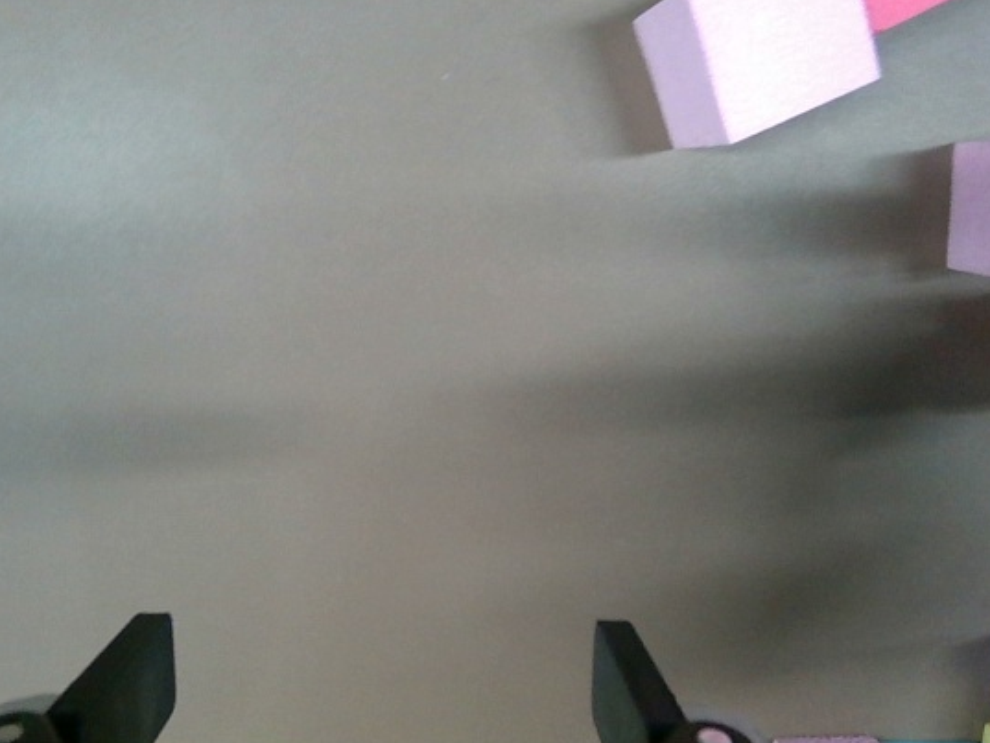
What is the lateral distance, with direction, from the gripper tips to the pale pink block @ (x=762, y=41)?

right 0.136 m

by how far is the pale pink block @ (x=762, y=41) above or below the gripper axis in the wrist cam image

up 0.183 m

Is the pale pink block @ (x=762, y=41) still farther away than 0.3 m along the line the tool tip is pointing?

no

